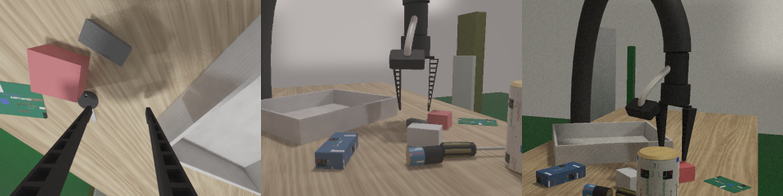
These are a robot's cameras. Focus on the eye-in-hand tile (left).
Figure out whether the card @ [21, 101] lies left or right of the hand. From what I can see, left.
How far does the key @ [89, 101] lie from the point of view of this shot? 15.9 cm or so.
How far does the key @ [89, 101] sit to either side of the jaws? Close to 4.2 cm left.
After going 3.5 cm forward, am I still short of the card @ [21, 101]? no
